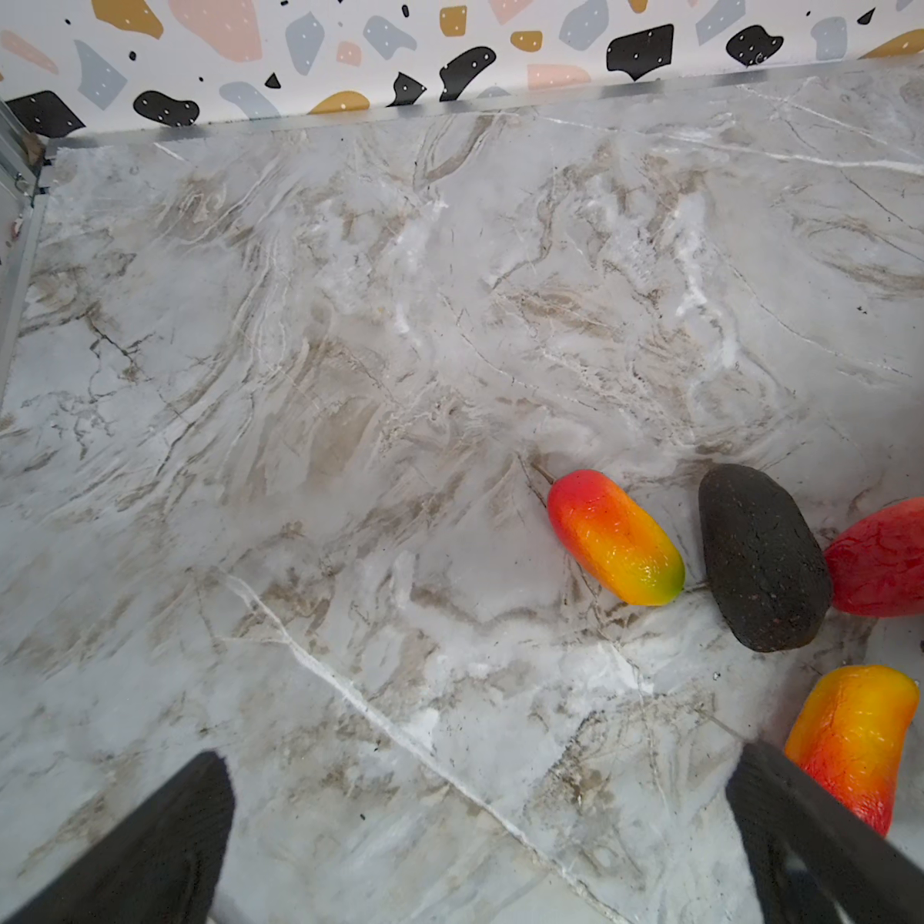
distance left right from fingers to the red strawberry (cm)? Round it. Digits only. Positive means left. -22
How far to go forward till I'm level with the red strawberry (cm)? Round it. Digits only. 15
